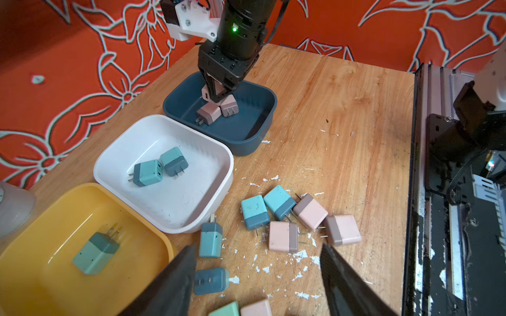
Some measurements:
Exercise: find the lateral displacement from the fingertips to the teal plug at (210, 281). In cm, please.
6.0 cm left, roughly.

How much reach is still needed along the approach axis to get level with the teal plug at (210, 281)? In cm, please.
7.6 cm or so.

